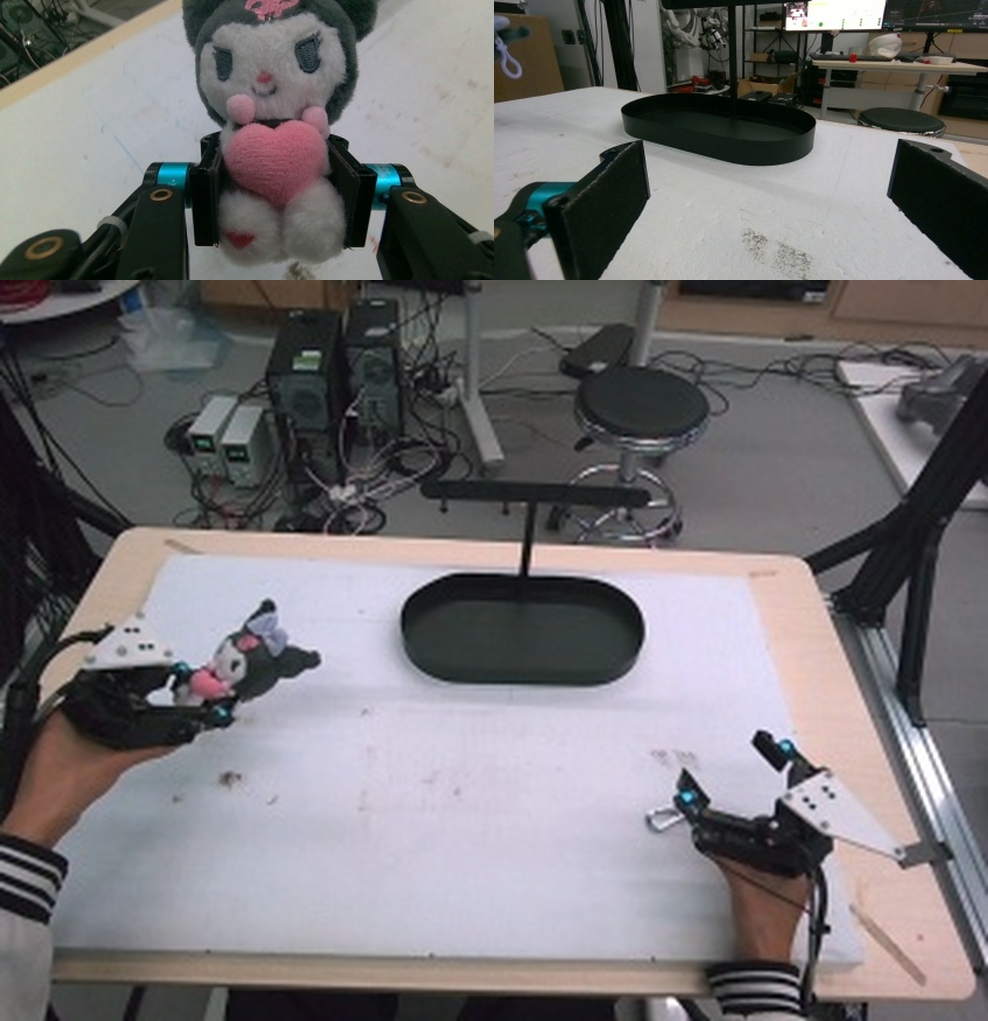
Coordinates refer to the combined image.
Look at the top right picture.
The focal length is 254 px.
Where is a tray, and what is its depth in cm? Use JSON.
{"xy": [722, 128], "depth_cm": 38.4}
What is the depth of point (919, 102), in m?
1.595
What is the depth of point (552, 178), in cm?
25.4
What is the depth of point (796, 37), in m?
3.074
